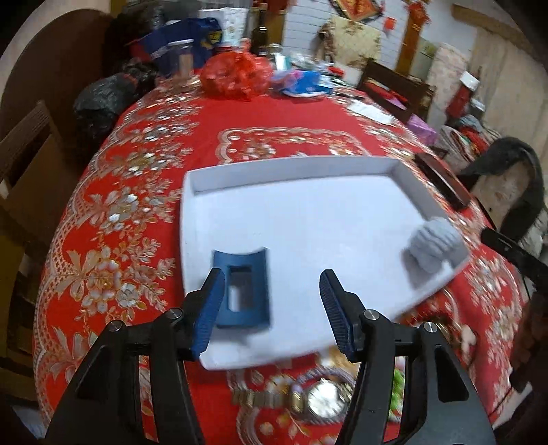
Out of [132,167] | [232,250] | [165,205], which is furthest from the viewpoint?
[132,167]

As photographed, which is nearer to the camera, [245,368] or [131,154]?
[245,368]

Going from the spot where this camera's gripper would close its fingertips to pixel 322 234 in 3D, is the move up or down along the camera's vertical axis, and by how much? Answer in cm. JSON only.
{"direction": "up", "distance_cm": 2.3}

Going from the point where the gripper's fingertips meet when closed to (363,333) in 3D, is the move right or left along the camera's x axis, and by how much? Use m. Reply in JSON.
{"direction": "right", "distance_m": 0.036}

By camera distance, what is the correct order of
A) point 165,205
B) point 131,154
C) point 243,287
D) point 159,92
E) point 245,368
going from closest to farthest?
1. point 245,368
2. point 243,287
3. point 165,205
4. point 131,154
5. point 159,92

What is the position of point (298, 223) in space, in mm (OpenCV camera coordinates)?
(31, -2, 236)

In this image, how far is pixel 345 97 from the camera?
0.594 metres

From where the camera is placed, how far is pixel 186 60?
459 millimetres

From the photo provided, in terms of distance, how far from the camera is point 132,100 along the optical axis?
56.3 centimetres

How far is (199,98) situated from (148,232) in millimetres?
447

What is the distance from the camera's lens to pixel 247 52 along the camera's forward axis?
445mm

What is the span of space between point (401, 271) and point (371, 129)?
15.32 inches

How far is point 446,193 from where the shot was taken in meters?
0.316

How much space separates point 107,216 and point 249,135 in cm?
27.0

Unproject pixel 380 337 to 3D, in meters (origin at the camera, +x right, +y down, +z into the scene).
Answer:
(0.039, 0.041, 0.061)

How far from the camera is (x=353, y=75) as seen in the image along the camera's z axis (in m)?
2.188

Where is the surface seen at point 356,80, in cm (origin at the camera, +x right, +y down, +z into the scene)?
(117.7, -199.3, 224.3)

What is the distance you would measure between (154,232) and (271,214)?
0.136 meters

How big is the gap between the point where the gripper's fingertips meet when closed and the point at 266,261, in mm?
37

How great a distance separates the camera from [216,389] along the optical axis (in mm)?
128

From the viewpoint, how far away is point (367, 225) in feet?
0.800

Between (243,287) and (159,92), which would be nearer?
(243,287)

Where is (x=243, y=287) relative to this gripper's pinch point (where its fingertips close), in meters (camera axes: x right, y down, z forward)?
(-0.025, 0.022, 0.054)

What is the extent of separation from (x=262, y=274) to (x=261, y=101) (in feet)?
1.562

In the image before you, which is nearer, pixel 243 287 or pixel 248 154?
pixel 243 287

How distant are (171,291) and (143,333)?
12.1 cm

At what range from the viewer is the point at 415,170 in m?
0.353
